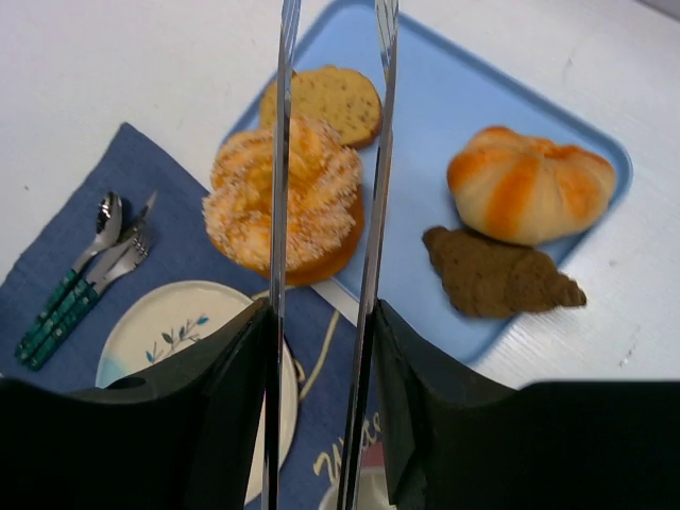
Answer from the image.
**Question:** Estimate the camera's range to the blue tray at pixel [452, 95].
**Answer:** 0.36 m

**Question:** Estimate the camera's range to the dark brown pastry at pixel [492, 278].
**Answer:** 0.27 m

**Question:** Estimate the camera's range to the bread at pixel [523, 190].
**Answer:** 0.26 m

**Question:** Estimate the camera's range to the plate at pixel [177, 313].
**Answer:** 0.39 m

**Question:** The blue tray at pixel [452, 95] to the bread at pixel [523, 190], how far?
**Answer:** 0.14 m

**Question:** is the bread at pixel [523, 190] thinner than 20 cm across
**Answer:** yes

